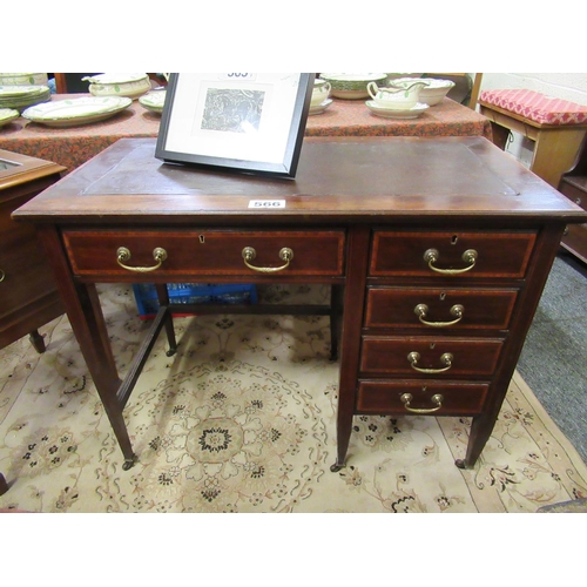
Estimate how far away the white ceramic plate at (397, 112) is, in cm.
128.5
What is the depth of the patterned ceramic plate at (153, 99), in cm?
135.2
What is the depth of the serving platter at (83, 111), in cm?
134.2
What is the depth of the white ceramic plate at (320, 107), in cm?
134.8
